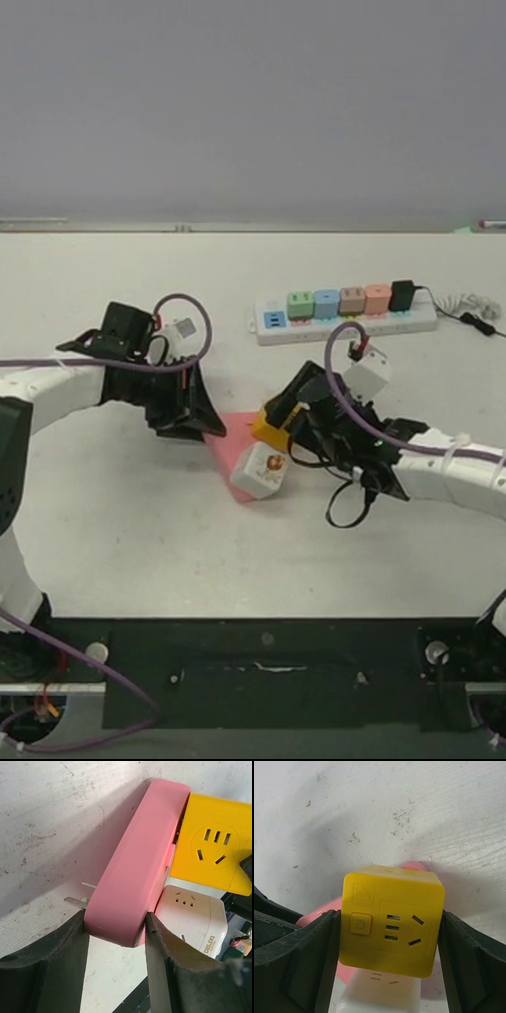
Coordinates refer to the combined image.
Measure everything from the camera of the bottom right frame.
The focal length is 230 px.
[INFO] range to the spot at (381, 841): 24 cm.
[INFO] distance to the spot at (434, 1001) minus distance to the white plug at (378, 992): 6 cm.
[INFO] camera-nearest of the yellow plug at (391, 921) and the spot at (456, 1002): The spot at (456, 1002).
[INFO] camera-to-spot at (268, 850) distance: 39 cm.
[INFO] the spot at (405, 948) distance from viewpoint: 13 cm.
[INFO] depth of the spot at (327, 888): 30 cm.
